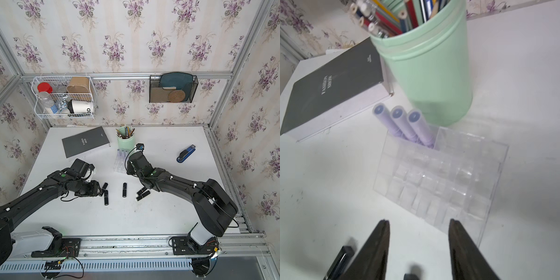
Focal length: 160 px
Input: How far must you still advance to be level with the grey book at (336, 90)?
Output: 0.286 m
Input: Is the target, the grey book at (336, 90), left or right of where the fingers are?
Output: left
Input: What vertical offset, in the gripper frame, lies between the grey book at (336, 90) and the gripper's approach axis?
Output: 0.024 m up
